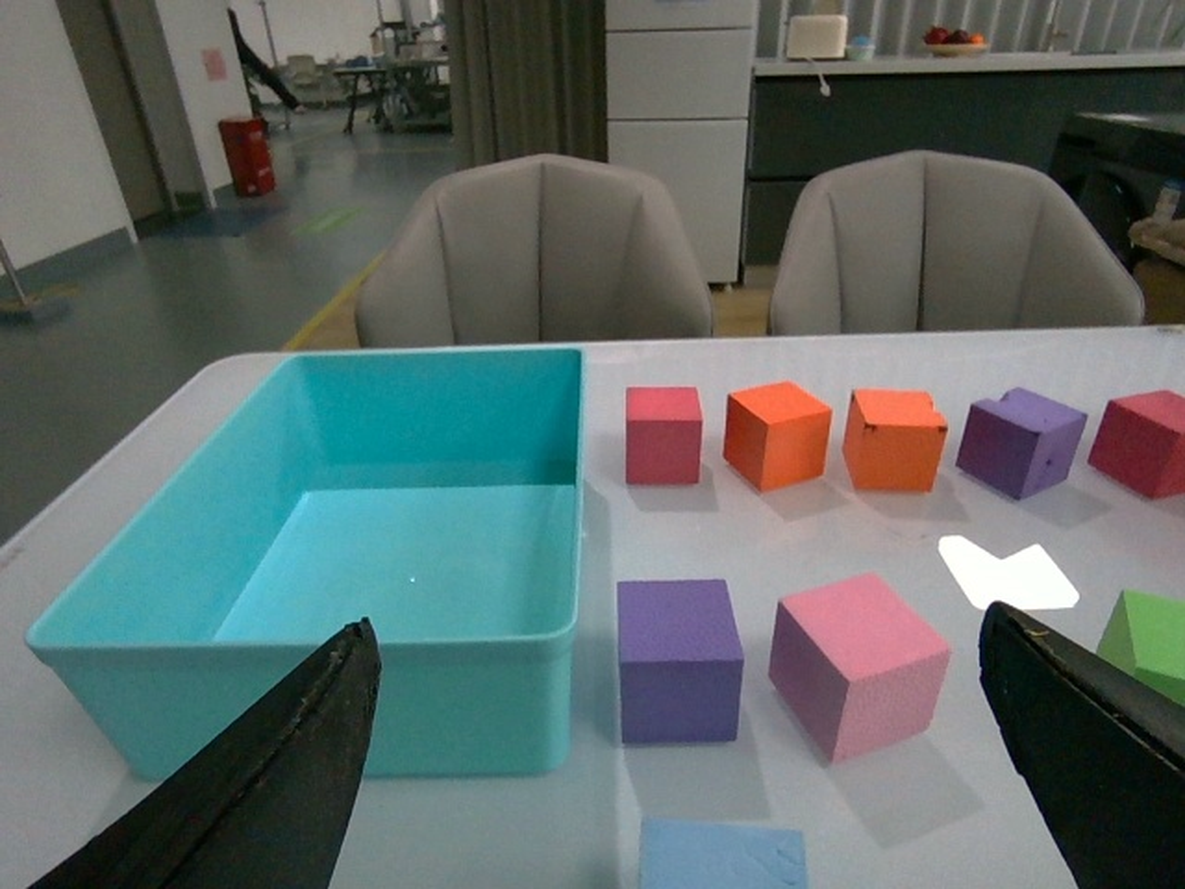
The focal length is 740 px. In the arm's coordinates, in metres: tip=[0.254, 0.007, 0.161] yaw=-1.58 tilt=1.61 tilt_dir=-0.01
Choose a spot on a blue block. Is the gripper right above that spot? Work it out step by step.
Blue block: at (686, 852)
Going straight down, the gripper lands: below the picture
Error right in the picture ≈ 0.029 m
Error up in the picture ≈ 0.089 m
Picture right, in the arm's axes = (cos(yaw), sin(yaw)) = (cos(-1.58), sin(-1.58)) = (-0.009, -1.000)
Picture up, in the arm's axes = (-sin(yaw), cos(yaw)) = (1.000, -0.009)
Move = error right × picture right + error up × picture up = 0.029 × (-0.009, -1.000) + 0.089 × (1.000, -0.009) = (0.089, -0.030) m
New position = tip + move = (0.254, 0.007) + (0.089, -0.030) = (0.343, -0.023) m
Distance to move = √(0.089² + (-0.030)²) = 0.094 m
Lined up (within 0.02 m)? 0.094 ≥ 0.02, so no
